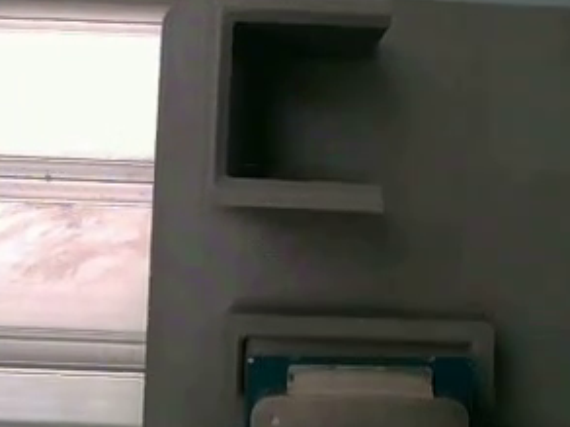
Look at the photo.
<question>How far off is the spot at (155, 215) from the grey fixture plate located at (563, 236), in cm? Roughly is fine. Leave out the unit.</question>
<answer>9</answer>
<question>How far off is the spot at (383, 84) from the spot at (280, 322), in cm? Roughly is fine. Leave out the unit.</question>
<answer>6</answer>
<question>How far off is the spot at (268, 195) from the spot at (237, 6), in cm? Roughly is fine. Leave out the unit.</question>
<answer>3</answer>
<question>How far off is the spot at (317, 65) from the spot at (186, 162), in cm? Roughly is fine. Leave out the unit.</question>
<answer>4</answer>
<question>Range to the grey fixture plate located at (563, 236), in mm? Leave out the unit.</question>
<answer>175</answer>
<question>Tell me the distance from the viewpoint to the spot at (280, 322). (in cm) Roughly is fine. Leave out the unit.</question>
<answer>17</answer>
